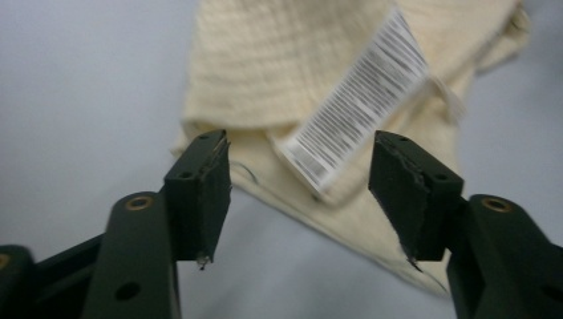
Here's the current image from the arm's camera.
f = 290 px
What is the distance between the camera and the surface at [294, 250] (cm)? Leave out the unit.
13.9
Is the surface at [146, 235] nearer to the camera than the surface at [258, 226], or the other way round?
surface at [146, 235]
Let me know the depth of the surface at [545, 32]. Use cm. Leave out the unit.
20.7
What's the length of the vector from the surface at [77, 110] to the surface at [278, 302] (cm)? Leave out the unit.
15.1
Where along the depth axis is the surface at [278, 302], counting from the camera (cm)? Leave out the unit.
13.0
